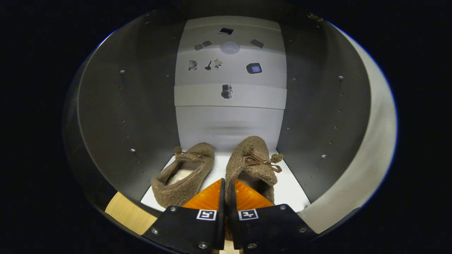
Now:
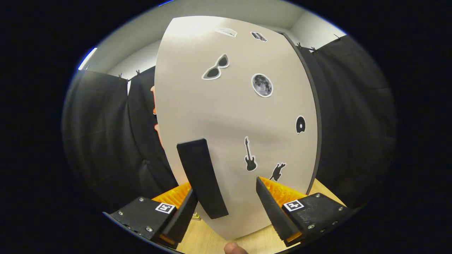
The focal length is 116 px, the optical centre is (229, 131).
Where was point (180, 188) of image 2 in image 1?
moved
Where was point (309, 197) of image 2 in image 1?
on the gripper
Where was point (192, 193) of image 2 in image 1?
on the gripper
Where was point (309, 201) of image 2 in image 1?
on the gripper
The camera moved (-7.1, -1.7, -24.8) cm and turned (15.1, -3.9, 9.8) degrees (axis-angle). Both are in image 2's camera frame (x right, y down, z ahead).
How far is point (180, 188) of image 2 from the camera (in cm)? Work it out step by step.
Same point in image 1: it moved, so can't triangulate
Depth ≈ 11.0 cm
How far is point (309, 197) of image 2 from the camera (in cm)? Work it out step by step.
Same point in image 1: it moves with the camera, so can't triangulate
Depth ≈ 6.4 cm
